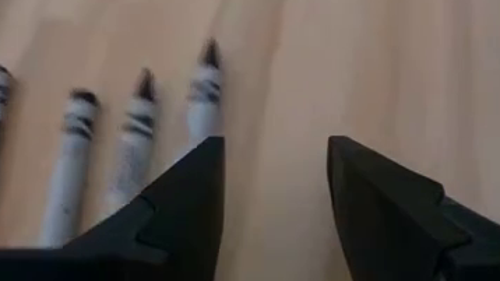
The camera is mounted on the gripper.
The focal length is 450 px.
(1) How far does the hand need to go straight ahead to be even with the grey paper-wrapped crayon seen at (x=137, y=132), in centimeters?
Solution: Approximately 2.1 centimeters.
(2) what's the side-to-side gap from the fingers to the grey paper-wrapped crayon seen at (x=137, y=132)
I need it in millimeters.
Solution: About 41 millimeters to the left, I think.
